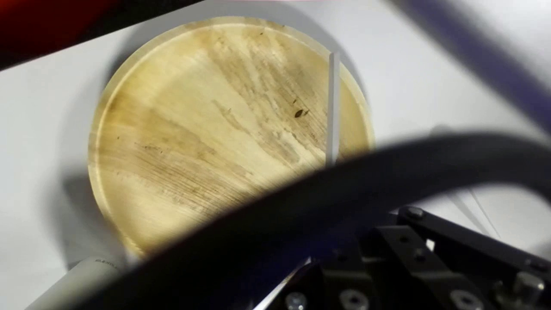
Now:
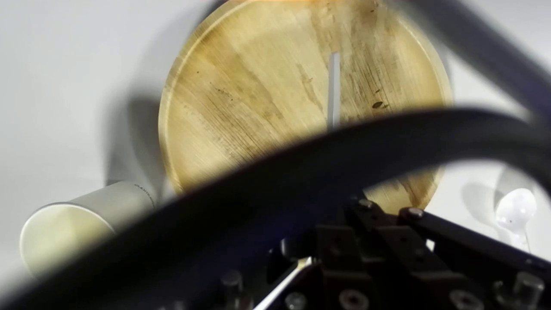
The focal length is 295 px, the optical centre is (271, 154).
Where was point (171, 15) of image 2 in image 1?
[74, 91]
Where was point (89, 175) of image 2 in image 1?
[47, 265]
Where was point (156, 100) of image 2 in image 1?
[87, 178]
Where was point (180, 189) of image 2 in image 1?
[141, 252]
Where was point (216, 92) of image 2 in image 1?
[144, 150]
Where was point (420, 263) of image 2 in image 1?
on the gripper
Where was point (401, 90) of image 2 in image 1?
[315, 94]
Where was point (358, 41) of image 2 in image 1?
[260, 62]
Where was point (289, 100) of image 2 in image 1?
[216, 134]
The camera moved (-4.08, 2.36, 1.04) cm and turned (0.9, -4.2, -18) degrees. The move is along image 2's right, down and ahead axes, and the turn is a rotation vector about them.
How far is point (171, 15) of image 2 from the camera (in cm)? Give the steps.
Match in image 1: (74, 91)
Lens distortion: small
Corrected for the turn = (74, 91) rotated by (-0.9, 4.2, 18) degrees = (131, 46)
Parallax in x = 131 − 171 = -40 px
Pixels from centre = 131 − 271 = -140 px
Depth = (focal length × move right − pixels from centre × move ahead) ÷ parallax = (295 × (-4.08) − (-140) × 1.04) ÷ (-40) = (-1203.6 − (-145.6)) ÷ (-40) = -1058 ÷ (-40) = 26.4 cm
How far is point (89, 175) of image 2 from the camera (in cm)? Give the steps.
Match in image 1: (47, 265)
Lens distortion: small
Corrected for the turn = (47, 265) rotated by (-0.9, 4.2, 18) degrees = (56, 196)
Parallax in x = 56 − 89 = -33 px
Pixels from centre = 56 − 271 = -215 px
Depth = (focal length × move right − pixels from centre × move ahead) ÷ parallax = (295 × (-4.08) − (-215) × 1.04) ÷ (-33) = (-1203.6 − (-223.6)) ÷ (-33) = -980 ÷ (-33) = 29.7 cm
